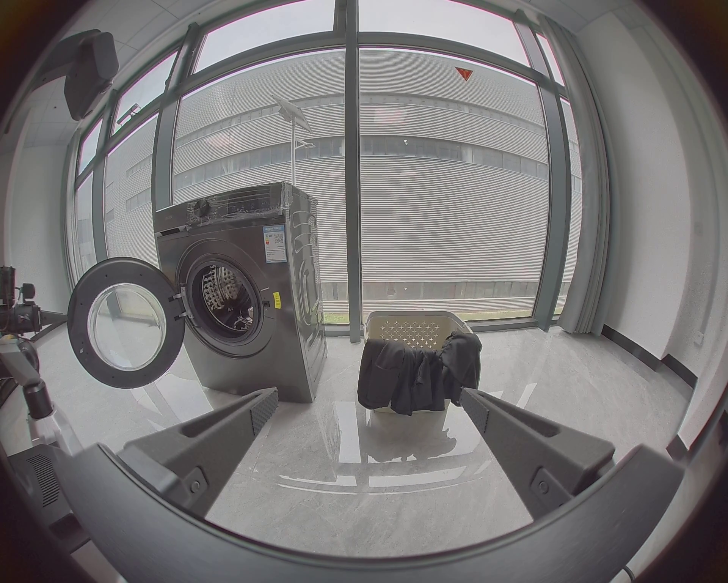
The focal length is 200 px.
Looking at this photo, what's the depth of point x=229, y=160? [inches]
Maybe 40.2 in.

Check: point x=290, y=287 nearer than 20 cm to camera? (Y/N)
N

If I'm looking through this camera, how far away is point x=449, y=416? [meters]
Its depth is about 0.671 m.

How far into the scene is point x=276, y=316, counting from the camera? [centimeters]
Looks like 62.0 cm.

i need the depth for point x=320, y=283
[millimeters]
The depth is 956 mm.

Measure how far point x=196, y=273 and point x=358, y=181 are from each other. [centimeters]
About 87.2 cm, straight-line.

